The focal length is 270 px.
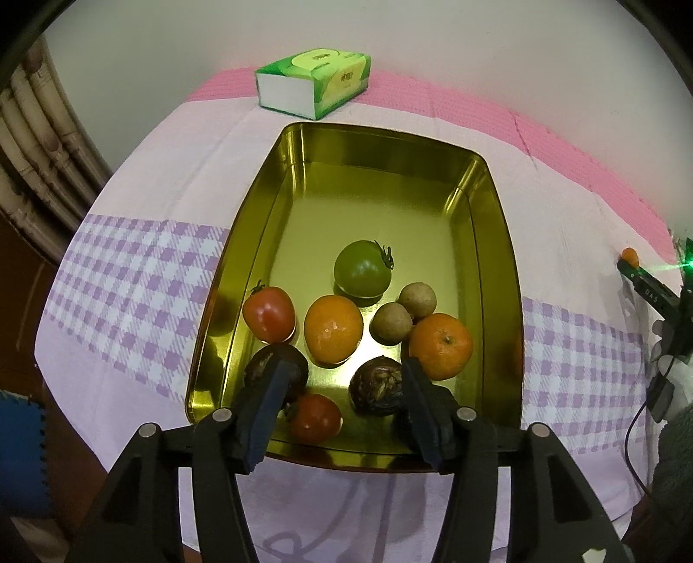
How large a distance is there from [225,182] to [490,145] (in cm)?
32.4

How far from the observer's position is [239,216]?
0.485ft

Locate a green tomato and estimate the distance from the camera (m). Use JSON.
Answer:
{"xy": [363, 270], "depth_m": 0.159}

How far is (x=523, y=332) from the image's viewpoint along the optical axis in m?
0.126

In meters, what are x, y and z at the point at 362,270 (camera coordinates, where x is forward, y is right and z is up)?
(0.159, 0.011, 0.014)

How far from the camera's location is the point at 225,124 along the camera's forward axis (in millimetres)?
264

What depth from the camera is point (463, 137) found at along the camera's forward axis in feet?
0.900

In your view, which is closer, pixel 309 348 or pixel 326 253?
pixel 309 348

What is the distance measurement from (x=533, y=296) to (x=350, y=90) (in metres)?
0.327

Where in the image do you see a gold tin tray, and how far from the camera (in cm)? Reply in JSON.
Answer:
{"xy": [498, 225], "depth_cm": 16.5}

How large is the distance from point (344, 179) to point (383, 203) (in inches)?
1.71

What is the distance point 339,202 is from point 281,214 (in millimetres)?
49

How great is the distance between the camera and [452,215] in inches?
8.46

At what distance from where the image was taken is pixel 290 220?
203 millimetres

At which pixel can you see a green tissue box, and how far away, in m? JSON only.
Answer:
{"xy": [314, 82], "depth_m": 0.221}

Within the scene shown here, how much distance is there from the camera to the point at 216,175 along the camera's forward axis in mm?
225

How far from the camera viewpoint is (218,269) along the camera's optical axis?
0.443 ft

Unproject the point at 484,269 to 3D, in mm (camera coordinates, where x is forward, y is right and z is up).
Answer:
(185, 108, 19)

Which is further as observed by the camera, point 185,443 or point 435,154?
point 435,154

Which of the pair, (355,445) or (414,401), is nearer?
(414,401)
